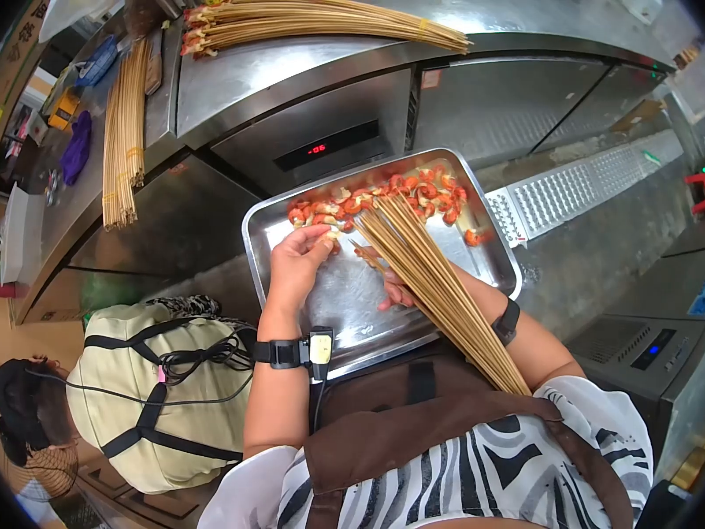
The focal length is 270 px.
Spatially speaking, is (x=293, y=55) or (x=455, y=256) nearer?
(x=293, y=55)

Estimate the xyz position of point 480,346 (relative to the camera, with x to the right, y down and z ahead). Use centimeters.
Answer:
(14.9, 9.7, 28.1)

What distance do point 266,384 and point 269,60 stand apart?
1.394 feet

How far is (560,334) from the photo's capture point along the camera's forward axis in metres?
0.852

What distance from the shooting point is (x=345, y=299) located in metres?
0.423

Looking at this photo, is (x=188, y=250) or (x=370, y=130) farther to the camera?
(x=188, y=250)

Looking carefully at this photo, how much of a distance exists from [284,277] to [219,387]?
11.75 inches

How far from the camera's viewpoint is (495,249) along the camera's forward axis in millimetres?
402

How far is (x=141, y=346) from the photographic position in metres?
0.340

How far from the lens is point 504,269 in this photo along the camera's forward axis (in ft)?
1.279

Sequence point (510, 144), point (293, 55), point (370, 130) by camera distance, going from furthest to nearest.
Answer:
point (510, 144) → point (370, 130) → point (293, 55)

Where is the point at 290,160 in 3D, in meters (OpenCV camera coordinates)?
(-0.120, -0.201, 0.489)

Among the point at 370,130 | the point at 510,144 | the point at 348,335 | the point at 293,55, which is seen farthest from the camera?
the point at 510,144

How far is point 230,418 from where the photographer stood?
424 millimetres

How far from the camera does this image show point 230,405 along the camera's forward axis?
1.428 feet

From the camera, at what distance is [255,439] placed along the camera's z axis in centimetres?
27.2

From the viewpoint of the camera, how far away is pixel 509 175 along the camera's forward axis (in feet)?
3.289

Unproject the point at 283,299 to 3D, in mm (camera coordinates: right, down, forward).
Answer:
(-83, 43, 317)

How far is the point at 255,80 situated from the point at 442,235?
375 millimetres

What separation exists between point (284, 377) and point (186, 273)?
1.112 m

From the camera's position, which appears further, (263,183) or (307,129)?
(263,183)

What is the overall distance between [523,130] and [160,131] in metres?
1.331

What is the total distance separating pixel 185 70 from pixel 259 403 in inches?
20.87
